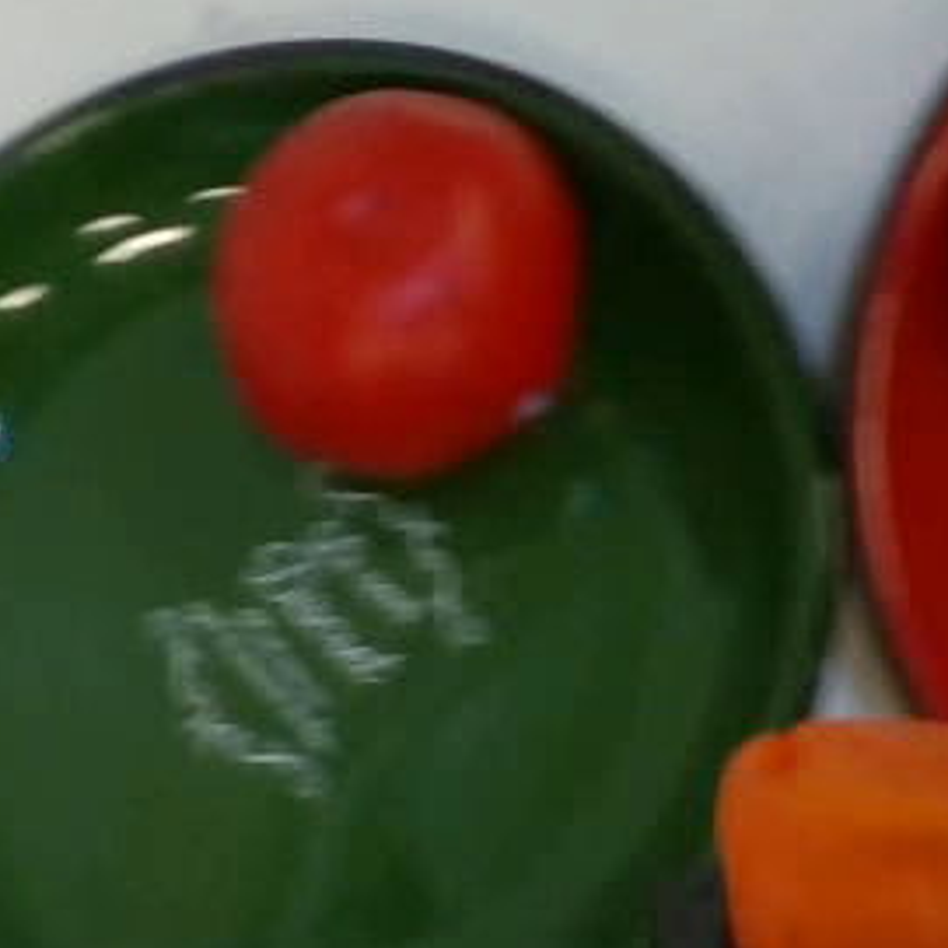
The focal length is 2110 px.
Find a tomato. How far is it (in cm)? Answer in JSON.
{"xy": [393, 281], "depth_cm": 38.4}
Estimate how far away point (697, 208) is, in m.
0.41
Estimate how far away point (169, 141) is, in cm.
44.5
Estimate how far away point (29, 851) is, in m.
0.43
